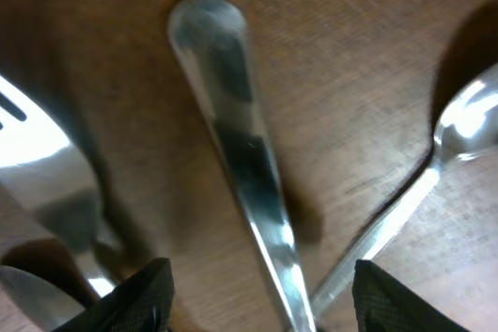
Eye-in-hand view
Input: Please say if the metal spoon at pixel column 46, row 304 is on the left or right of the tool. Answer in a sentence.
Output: Relative to the gripper, the metal spoon at pixel column 46, row 304 is on the left.
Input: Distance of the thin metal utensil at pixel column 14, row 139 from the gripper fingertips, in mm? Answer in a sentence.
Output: From the end effector fingertips to the thin metal utensil at pixel column 14, row 139 it is 79 millimetres.
